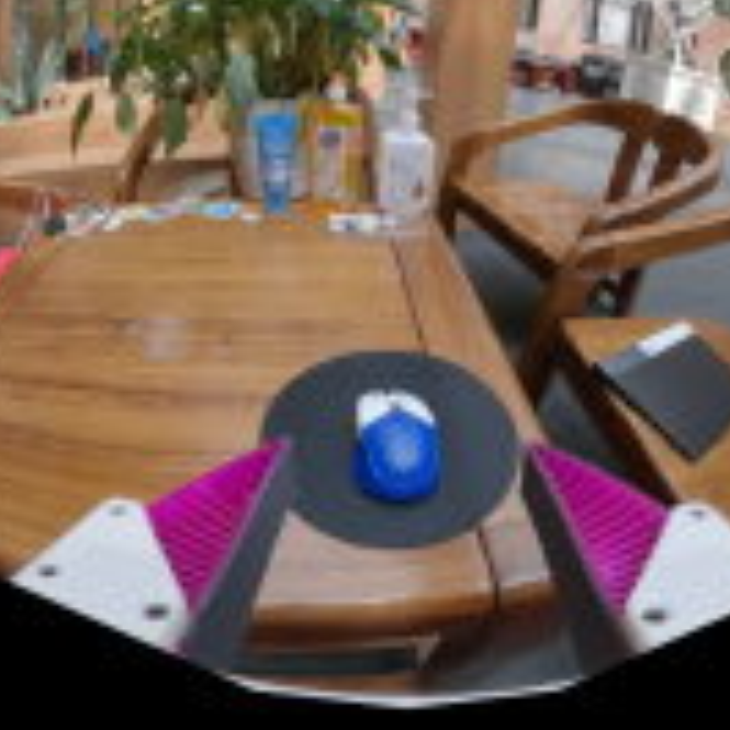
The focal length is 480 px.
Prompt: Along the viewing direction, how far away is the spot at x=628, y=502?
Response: Maybe 0.112 m.

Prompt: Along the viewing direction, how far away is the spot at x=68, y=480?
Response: Maybe 0.333 m.

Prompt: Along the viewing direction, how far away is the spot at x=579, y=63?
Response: Maybe 5.136 m.

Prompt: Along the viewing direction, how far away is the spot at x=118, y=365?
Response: Maybe 0.444 m.

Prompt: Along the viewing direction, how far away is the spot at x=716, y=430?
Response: Maybe 0.593 m.

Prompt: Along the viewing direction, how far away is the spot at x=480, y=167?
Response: Maybe 1.809 m.

